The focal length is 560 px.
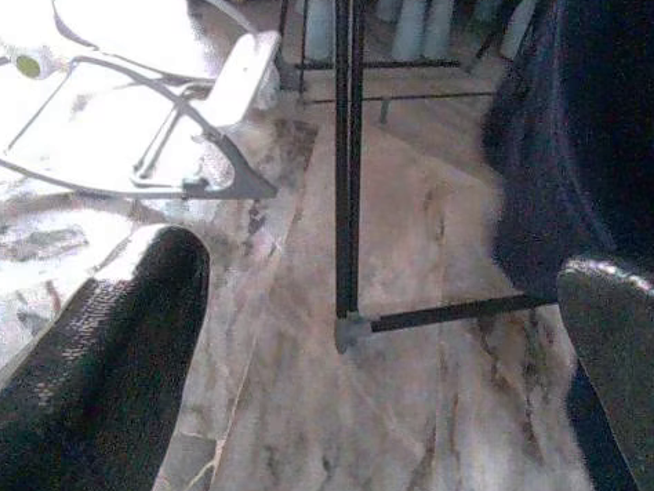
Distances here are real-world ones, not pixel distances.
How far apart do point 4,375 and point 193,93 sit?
133.9cm

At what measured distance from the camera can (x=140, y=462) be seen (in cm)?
7.4

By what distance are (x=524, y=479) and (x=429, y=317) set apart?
0.897 ft

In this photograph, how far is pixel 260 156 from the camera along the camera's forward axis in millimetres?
1215

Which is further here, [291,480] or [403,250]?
[403,250]

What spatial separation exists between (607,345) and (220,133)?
93.3cm

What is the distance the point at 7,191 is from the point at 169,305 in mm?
1154

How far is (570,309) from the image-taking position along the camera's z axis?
0.317 ft

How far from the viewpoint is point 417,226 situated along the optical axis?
111.9 cm

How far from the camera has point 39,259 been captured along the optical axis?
38.66 inches

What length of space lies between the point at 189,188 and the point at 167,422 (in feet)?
3.39

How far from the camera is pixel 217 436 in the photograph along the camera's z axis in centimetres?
81.4

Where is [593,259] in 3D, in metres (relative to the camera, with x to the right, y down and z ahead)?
(0.044, 0.002, 0.090)

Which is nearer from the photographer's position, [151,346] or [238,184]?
[151,346]

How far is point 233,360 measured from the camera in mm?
891

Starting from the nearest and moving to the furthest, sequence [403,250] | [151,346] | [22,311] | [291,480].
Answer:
[151,346] → [291,480] → [22,311] → [403,250]

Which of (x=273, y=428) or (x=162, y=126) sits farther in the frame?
(x=162, y=126)

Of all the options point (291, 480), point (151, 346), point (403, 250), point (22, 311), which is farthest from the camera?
point (403, 250)

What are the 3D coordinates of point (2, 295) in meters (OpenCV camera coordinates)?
(-0.518, 0.080, 0.931)

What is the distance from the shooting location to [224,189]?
3.493 feet

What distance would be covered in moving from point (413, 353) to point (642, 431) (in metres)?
0.87

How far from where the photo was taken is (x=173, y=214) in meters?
1.08

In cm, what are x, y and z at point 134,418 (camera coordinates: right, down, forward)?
(-2.3, 2.1, 7.1)
